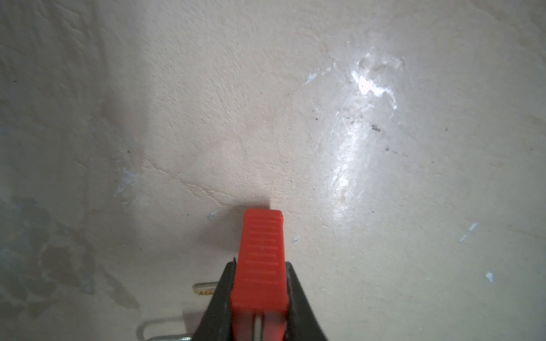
> The spot at x=184, y=217 — depth? Report lengths in mm.
111
> Checking: how far is the spot at x=414, y=181 from the spot at x=298, y=310? Report lengths in mm.
98
> From this vantage point, how far off is the spot at x=446, y=274? Report lengths in mm.
138
> does the spot at x=290, y=87 sit further than 150 millimeters away from the lens
(yes/no)
no
> Looking at this photo, what's the depth of the spot at x=298, y=310? Report lengths in mm.
66
> Compute the depth of the spot at x=295, y=108 in camera coordinates. Report lengths in mm.
96
